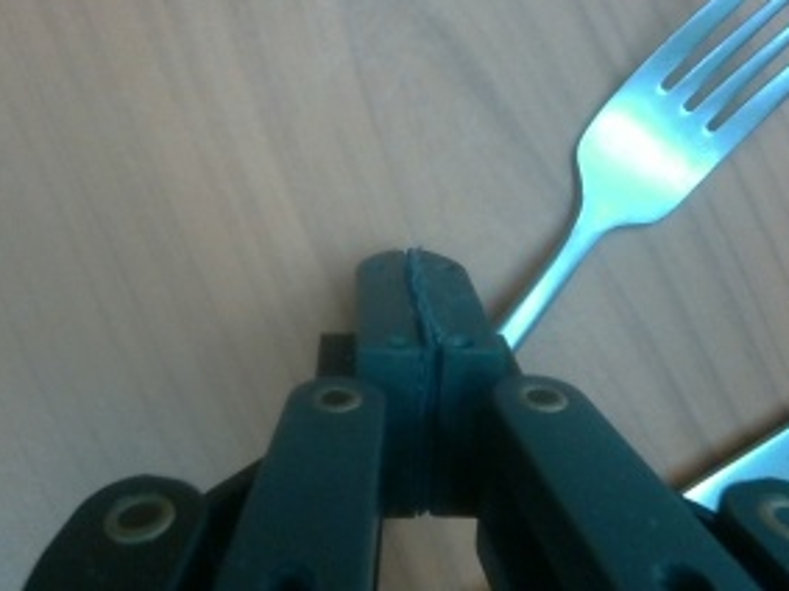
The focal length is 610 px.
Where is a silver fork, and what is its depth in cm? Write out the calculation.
Position in the image: (656, 137)
Opposite edges: (647, 59), (731, 148)
Span in the image = √((731 - 647)² + (148 - 59)²) = 122 px
Real span ≈ 2.4 cm
Depth = focal length · real span / span in the image = 610 · 2.4 / 122 = 12.0 cm
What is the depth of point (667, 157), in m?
0.116
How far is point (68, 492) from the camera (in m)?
0.108
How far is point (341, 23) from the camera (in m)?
0.111
